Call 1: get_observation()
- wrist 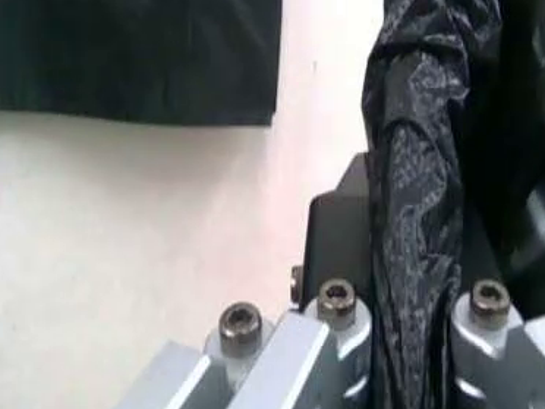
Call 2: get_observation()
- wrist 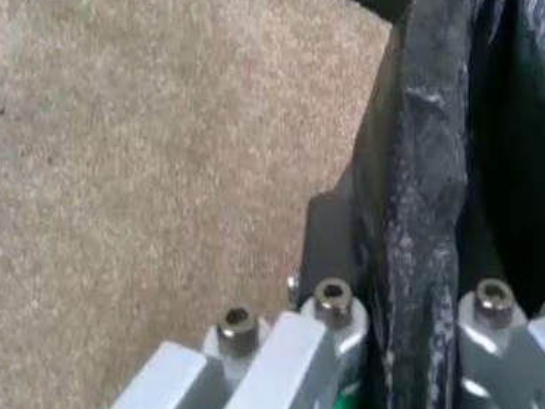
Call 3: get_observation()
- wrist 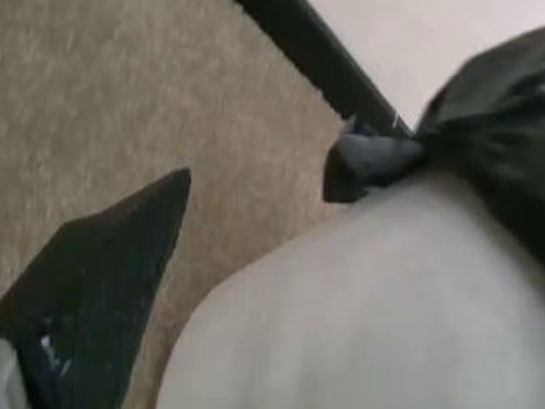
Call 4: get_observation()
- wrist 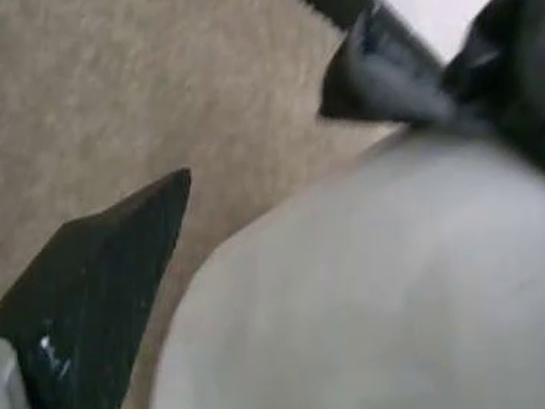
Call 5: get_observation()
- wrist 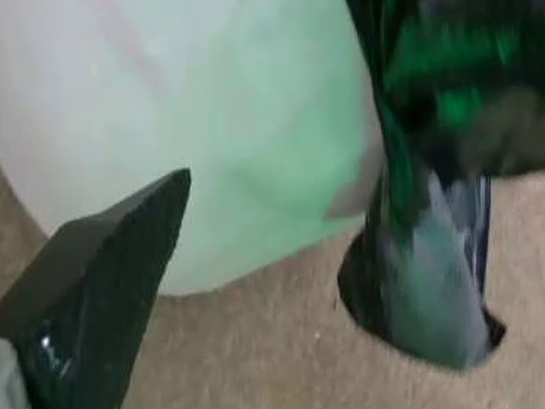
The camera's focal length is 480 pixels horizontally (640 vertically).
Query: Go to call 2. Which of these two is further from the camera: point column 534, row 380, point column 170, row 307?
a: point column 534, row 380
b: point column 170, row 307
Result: b
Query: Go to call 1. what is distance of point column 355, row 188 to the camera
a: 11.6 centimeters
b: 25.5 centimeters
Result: a
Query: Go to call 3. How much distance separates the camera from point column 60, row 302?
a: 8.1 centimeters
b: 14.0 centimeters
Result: a
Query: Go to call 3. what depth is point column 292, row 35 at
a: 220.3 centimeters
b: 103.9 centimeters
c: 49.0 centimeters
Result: c
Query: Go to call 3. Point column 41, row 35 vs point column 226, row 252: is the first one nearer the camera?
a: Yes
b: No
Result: a
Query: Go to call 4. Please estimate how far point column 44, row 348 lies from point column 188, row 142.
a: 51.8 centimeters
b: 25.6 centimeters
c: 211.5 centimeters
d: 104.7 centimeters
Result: b
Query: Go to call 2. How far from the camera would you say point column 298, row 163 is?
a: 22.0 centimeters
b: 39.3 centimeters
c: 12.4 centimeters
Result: b
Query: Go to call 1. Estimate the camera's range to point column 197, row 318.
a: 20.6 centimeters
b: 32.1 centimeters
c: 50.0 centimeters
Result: c
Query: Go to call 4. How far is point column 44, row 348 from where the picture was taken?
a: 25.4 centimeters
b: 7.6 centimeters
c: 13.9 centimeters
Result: b
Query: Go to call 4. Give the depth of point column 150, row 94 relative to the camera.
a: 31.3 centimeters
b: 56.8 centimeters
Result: a
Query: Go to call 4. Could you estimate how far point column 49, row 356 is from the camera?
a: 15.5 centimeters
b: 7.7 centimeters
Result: b
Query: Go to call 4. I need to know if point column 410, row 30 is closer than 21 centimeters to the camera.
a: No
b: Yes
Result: a
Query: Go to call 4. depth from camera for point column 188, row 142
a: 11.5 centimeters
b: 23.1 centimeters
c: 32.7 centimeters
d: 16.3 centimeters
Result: c
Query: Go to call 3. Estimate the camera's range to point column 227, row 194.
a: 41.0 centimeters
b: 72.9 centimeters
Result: a
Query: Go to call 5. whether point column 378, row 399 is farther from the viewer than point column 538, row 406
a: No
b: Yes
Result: a
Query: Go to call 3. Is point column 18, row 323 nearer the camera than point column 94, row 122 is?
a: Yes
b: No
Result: a
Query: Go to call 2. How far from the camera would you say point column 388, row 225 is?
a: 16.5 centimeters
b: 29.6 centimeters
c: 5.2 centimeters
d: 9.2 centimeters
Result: d
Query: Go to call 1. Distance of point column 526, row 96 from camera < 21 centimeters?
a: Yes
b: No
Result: a
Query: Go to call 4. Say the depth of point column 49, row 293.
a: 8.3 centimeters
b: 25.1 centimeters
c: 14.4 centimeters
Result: a
